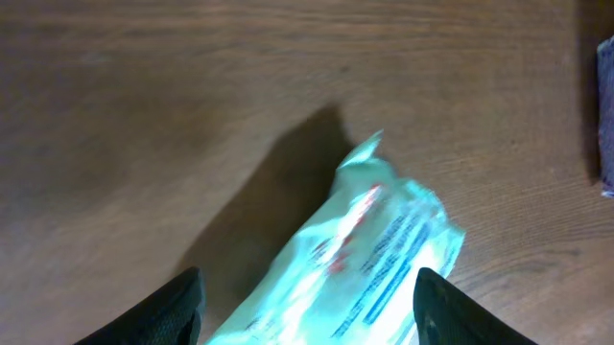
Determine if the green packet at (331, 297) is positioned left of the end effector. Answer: No.
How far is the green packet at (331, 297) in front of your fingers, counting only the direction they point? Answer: About 18 millimetres, forward only.
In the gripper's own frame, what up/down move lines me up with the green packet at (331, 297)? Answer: Go 24 millimetres down.
